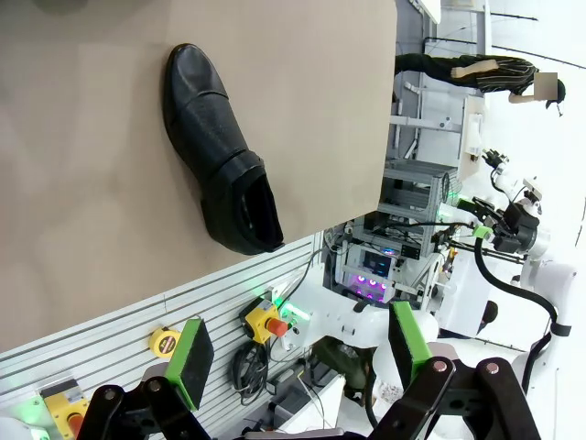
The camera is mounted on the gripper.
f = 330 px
**How wide is the loose shoe at (219, 151), so I know how far to open the claw?**
7.5 centimeters

